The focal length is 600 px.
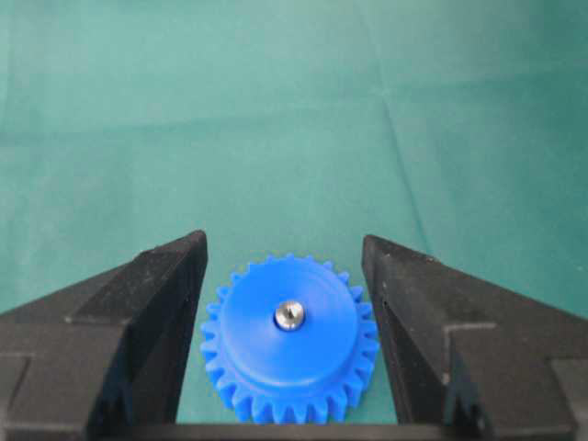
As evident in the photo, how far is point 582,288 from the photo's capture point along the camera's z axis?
0.304 m

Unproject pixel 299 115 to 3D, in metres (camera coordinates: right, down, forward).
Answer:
(0.005, -0.071, 0.371)

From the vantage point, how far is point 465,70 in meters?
0.387

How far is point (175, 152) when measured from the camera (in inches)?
14.09

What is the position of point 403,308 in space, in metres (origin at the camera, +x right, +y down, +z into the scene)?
(0.024, 0.017, 0.129)

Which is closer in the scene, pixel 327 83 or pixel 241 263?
pixel 241 263

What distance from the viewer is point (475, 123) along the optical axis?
1.193ft

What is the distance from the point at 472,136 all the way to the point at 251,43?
16.0cm

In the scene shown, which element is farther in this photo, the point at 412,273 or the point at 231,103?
the point at 231,103

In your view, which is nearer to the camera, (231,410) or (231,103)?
(231,410)

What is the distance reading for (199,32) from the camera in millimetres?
413

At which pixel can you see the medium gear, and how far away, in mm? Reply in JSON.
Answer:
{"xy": [290, 344], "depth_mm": 246}

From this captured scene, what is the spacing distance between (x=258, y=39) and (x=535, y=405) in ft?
1.207

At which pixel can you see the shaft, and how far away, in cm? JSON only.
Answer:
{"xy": [288, 315], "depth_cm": 25.1}

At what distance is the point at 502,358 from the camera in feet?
0.283

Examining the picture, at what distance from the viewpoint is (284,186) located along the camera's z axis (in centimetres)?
34.3

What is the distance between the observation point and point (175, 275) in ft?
0.408

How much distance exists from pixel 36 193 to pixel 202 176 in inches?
3.77

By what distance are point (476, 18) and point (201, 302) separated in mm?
275
